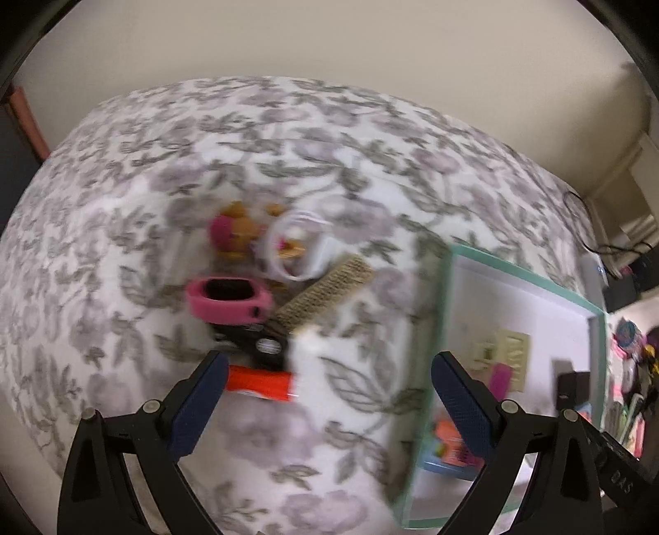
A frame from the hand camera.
Which would the camera see as farther away: point [388, 410] or point [434, 84]? Reply in plain English. Point [434, 84] is further.
Depth difference? point [244, 126] vs. point [532, 381]. Use millimetres. Reply in plain English. Point [244, 126] sits 93 mm further back.
Measure how far point [434, 84] and point [126, 322] are from each other. Use millimetres. Reply in plain English. That's roughly 542 mm.
How far does point [244, 278] lie from the point of view of this shot? Use millimetres. Reply in plain English. Depth: 182 mm.
